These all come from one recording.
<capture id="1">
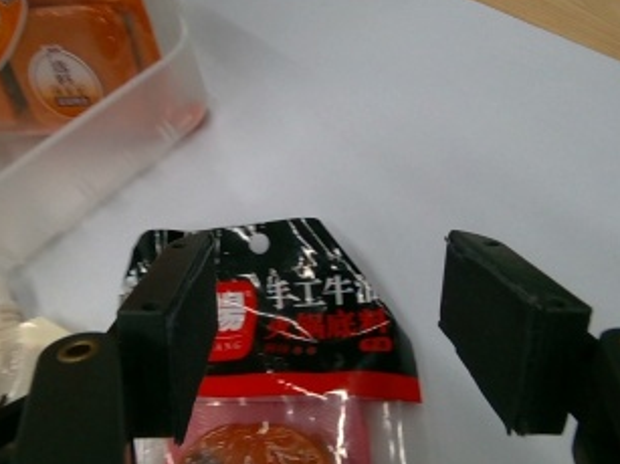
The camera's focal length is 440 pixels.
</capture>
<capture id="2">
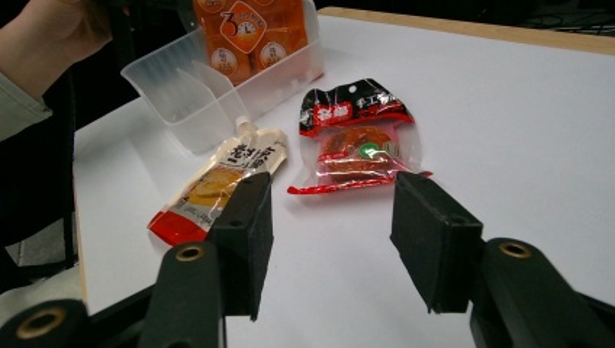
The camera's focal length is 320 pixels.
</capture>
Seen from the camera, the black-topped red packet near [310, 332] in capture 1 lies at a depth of 0.16 m.
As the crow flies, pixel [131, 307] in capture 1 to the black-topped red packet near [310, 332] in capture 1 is 0.10 m.
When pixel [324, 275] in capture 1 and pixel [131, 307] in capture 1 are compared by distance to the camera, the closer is pixel [131, 307] in capture 1.
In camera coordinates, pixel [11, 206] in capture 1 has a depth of 0.19 m.
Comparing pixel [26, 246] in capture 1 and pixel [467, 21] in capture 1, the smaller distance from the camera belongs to pixel [26, 246] in capture 1.
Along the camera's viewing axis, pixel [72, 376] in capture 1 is 0.06 m out.
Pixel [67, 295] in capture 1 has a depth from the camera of 0.20 m.
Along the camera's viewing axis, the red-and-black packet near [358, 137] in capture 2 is 0.28 m out.
